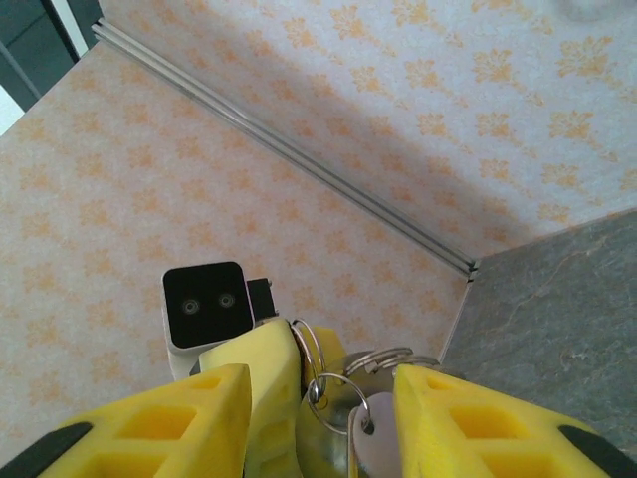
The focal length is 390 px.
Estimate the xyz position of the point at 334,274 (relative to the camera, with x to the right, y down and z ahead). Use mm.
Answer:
(26, 82, 826)

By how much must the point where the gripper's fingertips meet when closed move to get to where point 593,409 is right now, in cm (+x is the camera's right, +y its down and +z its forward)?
(29.8, 15.6, 33.1)

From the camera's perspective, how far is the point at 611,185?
0.527m

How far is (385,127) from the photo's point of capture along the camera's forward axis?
2.177 feet

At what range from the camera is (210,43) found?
2.295ft

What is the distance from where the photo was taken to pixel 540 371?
1.696 ft

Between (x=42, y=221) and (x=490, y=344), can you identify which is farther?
(x=42, y=221)

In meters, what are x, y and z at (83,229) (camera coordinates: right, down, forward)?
(-0.445, -0.012, 0.717)

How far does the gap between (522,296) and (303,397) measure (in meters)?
0.630

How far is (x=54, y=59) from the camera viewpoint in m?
2.612

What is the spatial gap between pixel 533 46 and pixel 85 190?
76.1 cm

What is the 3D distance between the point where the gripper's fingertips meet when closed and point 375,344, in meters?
0.754

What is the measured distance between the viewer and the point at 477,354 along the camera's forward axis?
0.660m

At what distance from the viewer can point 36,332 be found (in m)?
0.660

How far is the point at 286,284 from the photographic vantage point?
79.4 centimetres

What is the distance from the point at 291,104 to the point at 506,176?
40.3cm

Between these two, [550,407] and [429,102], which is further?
[429,102]

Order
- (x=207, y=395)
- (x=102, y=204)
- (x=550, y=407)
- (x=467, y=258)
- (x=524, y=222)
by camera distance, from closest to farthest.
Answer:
(x=207, y=395)
(x=550, y=407)
(x=524, y=222)
(x=102, y=204)
(x=467, y=258)

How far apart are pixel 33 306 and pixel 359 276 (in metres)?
0.608

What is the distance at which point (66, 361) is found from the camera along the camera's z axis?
26.04 inches

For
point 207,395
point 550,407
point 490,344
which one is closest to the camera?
point 207,395

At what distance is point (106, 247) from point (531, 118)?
2.401 feet

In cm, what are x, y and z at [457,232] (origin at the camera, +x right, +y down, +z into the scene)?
(28.7, -0.7, 82.8)

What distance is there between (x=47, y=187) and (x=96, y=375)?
35.6cm

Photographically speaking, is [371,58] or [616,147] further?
[371,58]

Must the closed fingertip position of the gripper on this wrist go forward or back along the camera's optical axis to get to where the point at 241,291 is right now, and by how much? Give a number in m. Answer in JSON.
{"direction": "forward", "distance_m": 0.114}

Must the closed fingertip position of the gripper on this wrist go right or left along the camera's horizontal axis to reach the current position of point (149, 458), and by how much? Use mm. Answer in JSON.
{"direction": "left", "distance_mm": 26}
